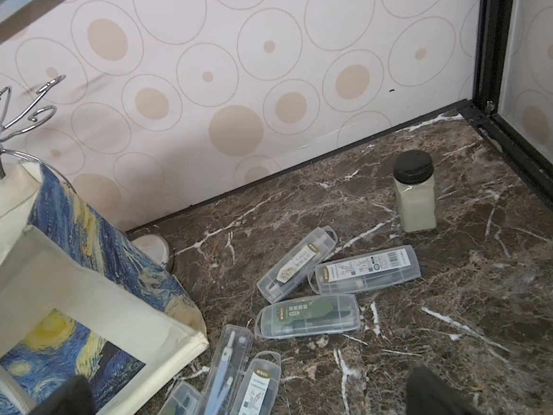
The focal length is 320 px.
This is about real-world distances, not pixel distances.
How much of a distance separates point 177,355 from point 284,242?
0.222m

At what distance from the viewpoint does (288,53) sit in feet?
1.693

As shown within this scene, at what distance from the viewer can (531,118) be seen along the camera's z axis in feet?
1.716

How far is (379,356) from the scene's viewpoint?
378 millimetres

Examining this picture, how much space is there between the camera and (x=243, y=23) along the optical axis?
18.73 inches

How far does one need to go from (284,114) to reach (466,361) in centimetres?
43.0

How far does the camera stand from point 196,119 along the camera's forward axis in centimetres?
57.4

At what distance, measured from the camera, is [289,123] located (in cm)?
60.4

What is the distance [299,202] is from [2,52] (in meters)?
0.521

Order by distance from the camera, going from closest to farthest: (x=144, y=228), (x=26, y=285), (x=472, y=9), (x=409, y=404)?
1. (x=409, y=404)
2. (x=26, y=285)
3. (x=472, y=9)
4. (x=144, y=228)

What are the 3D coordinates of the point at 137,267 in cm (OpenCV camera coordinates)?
(-17.0, 6.8, 37.4)

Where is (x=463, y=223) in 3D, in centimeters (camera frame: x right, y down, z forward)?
(24.1, 2.0, 44.1)

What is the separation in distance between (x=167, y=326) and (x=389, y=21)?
1.703 feet

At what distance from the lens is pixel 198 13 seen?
1.503 feet

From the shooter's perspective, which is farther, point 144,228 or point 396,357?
point 144,228

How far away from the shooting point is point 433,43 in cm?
53.2

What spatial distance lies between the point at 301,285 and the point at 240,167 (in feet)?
0.944

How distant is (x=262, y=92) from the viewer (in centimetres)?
55.6

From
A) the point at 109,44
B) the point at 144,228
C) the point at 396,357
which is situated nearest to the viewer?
the point at 396,357

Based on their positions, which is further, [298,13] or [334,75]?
[334,75]

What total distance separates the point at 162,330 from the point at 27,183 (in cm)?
22.1

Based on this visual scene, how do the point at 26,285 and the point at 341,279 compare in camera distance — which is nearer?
the point at 26,285

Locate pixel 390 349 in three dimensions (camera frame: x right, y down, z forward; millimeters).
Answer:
(128, 151, 379)
